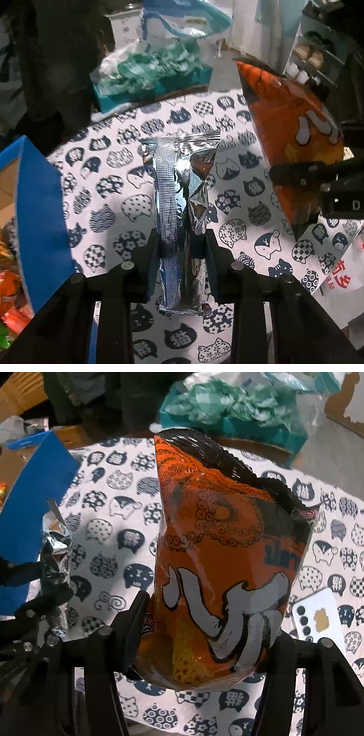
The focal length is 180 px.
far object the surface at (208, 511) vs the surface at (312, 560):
the surface at (312, 560)
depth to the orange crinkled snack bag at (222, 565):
63 mm
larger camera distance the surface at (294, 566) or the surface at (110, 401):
the surface at (110, 401)
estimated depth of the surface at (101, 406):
435 mm
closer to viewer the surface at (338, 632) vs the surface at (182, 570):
the surface at (182, 570)
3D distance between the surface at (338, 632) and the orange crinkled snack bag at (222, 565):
256 mm
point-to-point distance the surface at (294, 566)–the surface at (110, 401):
656 mm
